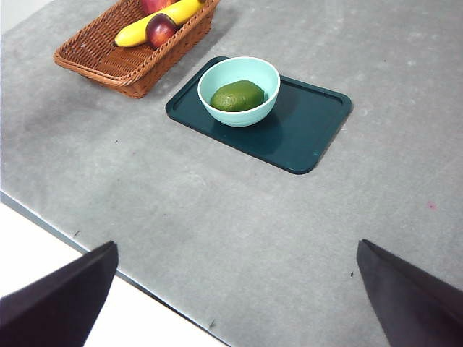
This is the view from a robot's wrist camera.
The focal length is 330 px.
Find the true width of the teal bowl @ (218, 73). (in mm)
119mm.
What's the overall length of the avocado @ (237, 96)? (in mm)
79mm.
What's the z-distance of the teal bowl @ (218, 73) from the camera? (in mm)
504mm.
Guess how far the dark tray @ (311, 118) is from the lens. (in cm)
49.3cm.
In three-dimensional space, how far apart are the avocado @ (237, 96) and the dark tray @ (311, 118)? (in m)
0.118m.
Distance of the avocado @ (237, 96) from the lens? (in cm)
46.8cm.
